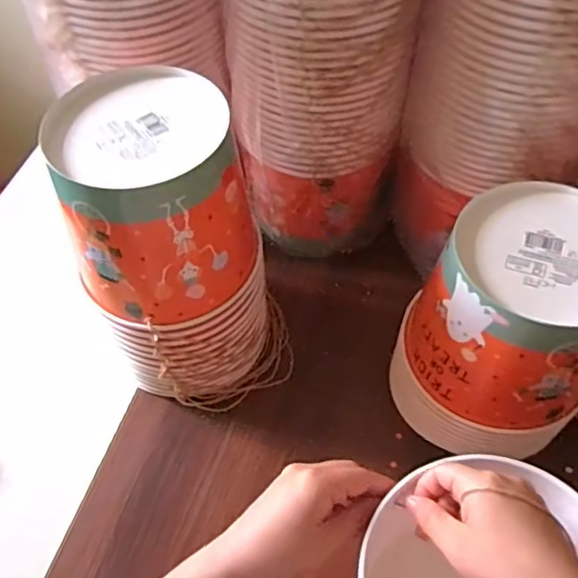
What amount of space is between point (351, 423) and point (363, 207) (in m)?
0.228

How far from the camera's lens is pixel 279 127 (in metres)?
0.526

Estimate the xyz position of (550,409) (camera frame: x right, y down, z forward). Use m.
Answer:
(0.204, 0.096, 0.468)

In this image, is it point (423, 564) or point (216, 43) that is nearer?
point (423, 564)

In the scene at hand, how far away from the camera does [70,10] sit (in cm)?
49.2

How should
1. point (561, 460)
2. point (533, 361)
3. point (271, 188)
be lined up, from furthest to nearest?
point (271, 188), point (561, 460), point (533, 361)

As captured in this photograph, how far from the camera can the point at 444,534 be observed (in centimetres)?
34.8

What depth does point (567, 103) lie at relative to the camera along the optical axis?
0.455 meters

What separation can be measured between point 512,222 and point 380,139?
161mm

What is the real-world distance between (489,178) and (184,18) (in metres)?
0.291

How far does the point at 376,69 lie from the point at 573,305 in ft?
0.779

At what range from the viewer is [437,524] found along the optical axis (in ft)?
1.169

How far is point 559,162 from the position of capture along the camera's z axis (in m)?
0.507

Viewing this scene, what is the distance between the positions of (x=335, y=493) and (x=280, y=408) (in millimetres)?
204

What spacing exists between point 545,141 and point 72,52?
40.4cm

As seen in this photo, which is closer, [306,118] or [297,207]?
[306,118]

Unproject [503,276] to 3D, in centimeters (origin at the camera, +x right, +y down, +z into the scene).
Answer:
(15.0, -0.8, 42.5)

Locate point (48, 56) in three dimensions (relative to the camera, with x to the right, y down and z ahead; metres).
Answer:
(-0.216, -0.207, 0.534)

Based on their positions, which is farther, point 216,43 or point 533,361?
point 216,43

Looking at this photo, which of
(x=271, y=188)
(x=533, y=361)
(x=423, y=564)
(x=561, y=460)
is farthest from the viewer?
(x=271, y=188)

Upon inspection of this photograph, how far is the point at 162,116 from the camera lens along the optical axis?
43.5 centimetres

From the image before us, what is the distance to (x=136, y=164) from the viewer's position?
40.1cm

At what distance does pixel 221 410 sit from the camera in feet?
1.853
